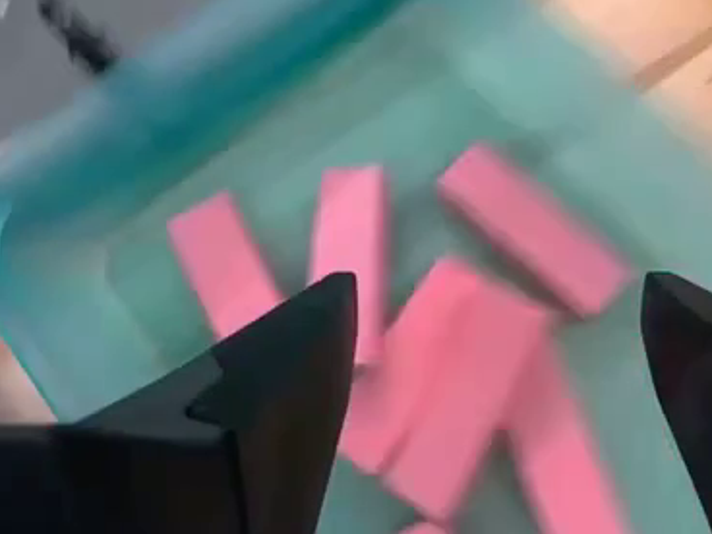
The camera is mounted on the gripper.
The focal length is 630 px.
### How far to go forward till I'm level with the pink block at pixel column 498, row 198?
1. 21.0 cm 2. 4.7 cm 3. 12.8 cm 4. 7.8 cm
3

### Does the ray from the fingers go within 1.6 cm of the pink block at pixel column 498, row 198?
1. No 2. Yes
1

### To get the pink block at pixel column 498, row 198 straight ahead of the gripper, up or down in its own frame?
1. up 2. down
2

